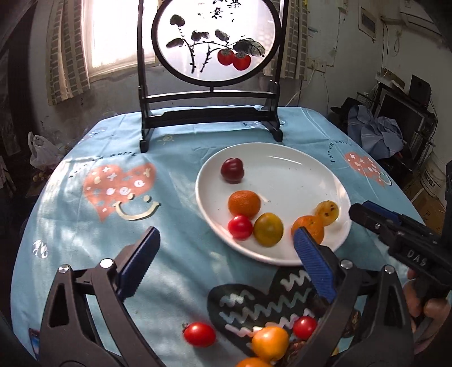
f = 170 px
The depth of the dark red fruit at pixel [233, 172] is 11 inches.
